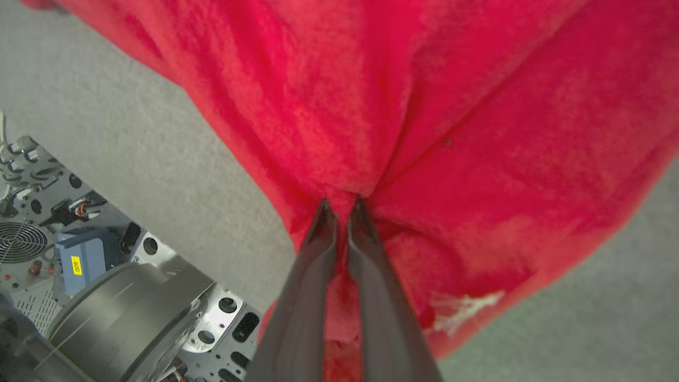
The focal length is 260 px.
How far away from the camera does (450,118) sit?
0.280ft

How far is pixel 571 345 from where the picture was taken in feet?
0.334

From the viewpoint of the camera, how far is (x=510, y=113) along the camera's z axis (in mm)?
82

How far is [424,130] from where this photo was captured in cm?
8.8

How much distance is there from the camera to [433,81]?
3.24 inches

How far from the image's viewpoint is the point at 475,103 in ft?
0.272

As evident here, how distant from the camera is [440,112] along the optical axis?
8.5 cm

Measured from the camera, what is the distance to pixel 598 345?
0.325ft

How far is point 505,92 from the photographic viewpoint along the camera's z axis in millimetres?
82
